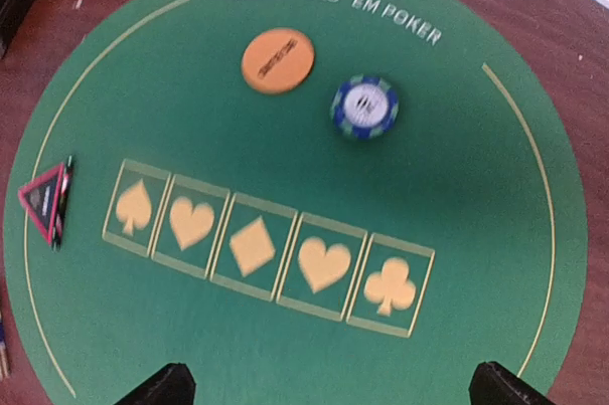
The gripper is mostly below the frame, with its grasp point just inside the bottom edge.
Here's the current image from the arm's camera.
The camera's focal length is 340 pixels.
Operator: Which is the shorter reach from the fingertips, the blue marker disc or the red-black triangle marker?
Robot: The blue marker disc.
